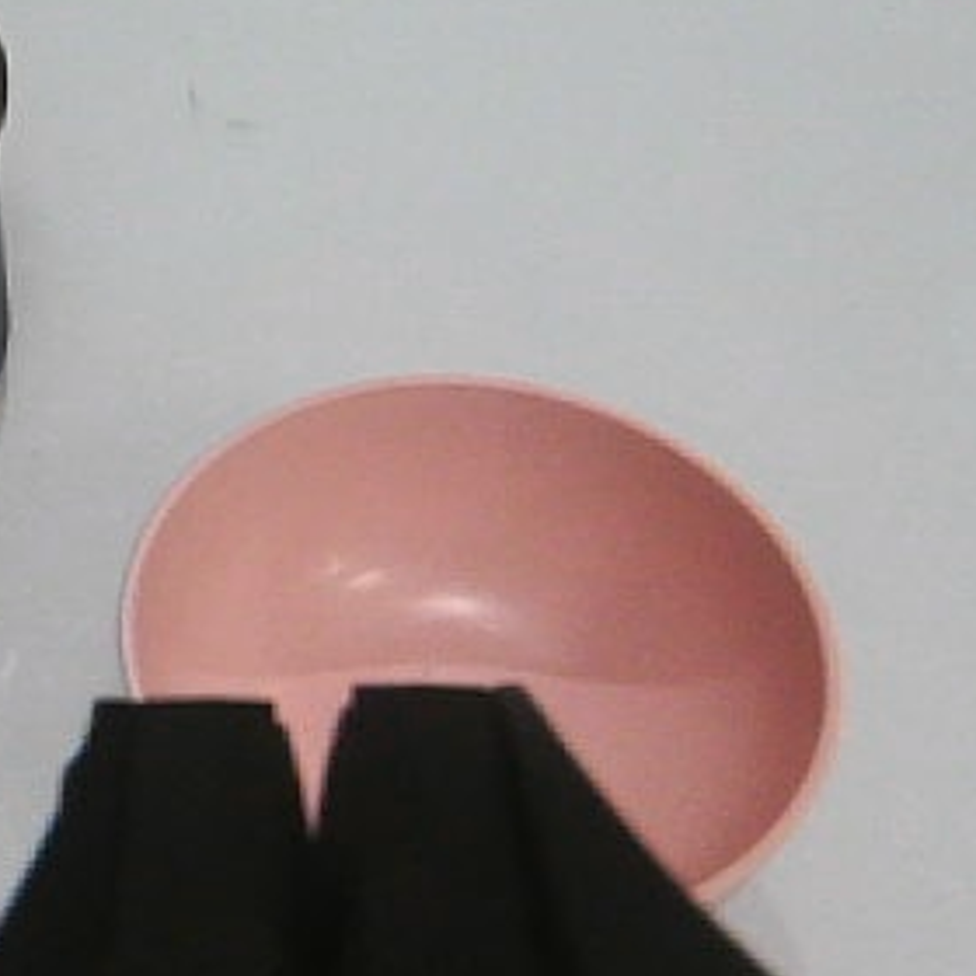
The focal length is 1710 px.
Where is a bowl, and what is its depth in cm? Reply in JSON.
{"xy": [427, 528], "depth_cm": 39.0}
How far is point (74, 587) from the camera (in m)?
0.40
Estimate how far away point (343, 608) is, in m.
0.39
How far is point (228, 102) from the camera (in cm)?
56.3
